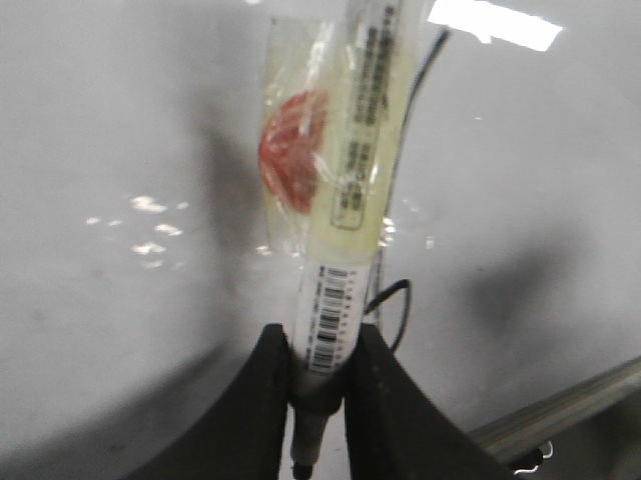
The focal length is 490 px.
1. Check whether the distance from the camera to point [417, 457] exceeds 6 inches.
No.
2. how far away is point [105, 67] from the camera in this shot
About 4.3 inches.
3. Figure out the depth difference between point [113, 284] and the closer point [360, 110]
About 0.9 inches.
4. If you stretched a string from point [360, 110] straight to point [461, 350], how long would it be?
About 5.6 inches.
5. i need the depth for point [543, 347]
About 9.6 inches.
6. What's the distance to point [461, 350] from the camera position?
About 8.0 inches.
